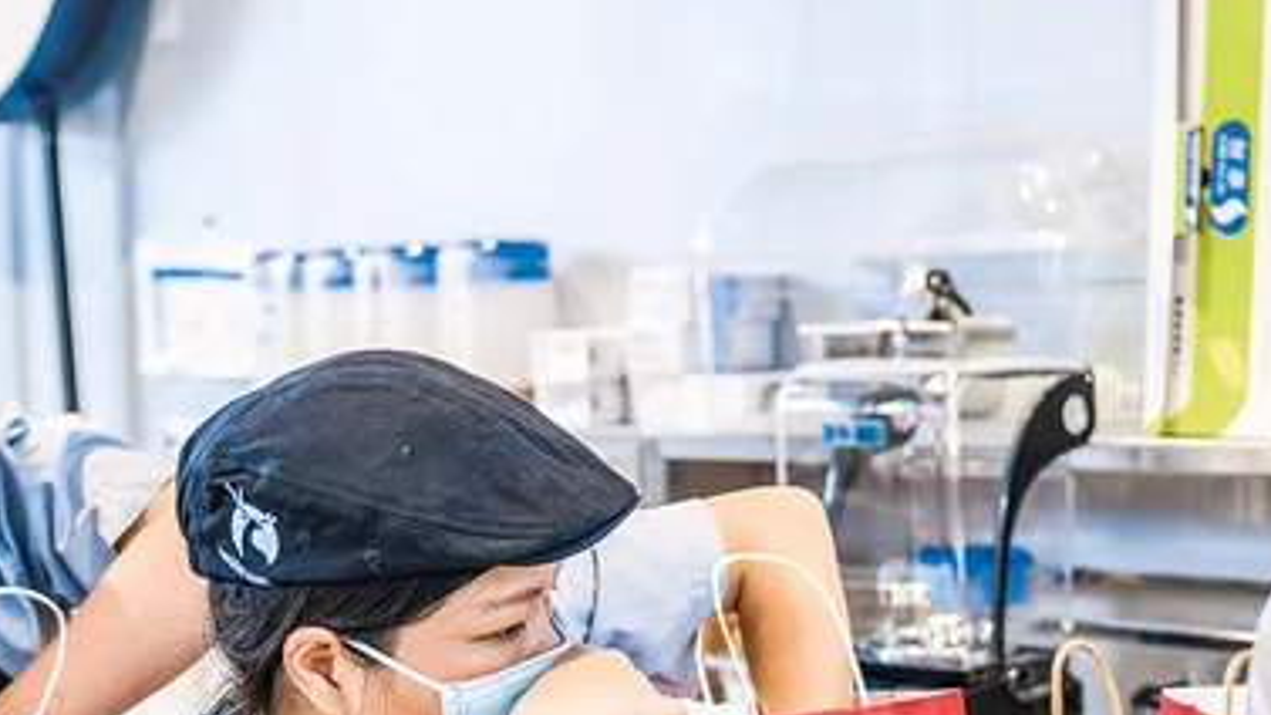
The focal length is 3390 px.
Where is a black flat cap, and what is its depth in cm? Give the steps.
Location: (386, 477)
Opposite edges: (180, 480), (625, 480)
Apparent size = 625 - 180 = 445 px
Physical size ≈ 23.6 cm
Depth = focal length · physical size / apparent size = 3390 · 23.6 / 445 = 179.8 cm
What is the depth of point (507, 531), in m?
1.785
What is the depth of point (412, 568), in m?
1.788
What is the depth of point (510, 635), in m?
1.854
